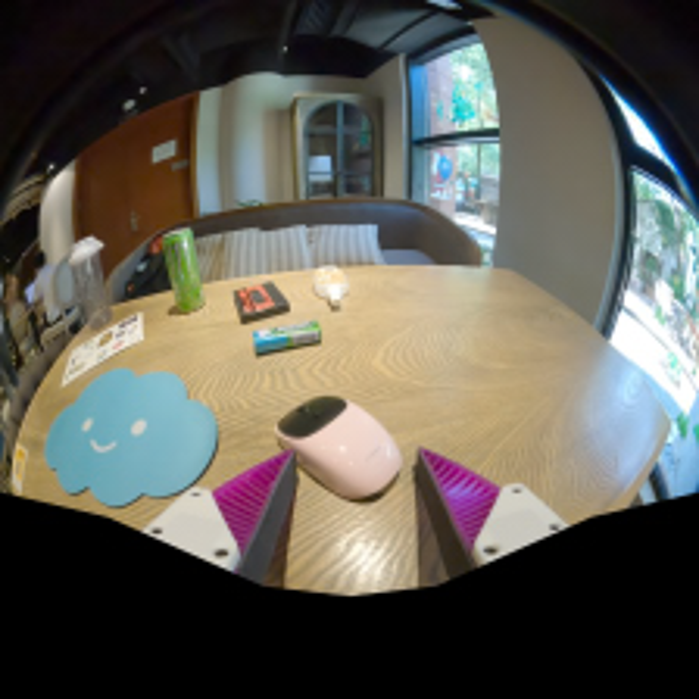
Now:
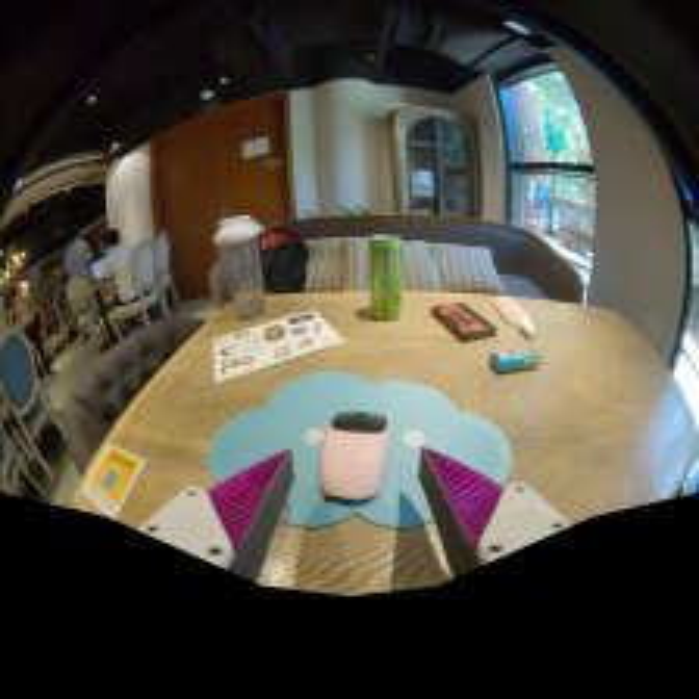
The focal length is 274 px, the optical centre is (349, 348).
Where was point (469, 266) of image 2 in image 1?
[346, 245]
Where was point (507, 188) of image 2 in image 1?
[408, 165]
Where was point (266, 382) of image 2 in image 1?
[83, 383]
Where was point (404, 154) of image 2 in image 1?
[301, 142]
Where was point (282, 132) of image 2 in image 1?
[189, 134]
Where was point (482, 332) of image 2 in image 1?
[269, 310]
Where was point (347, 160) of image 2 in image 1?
[248, 154]
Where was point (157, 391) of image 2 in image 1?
[37, 399]
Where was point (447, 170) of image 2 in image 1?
[351, 153]
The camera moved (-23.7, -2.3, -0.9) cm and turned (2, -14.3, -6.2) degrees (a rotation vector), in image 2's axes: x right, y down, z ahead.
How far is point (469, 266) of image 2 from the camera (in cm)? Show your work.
Same point in image 1: (346, 245)
Lens distortion: too large to triangulate
Depth by eye ≈ 116.3 cm
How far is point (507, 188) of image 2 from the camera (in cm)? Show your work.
Same point in image 1: (408, 165)
Lens distortion: too large to triangulate
Depth by eye ≈ 172.3 cm
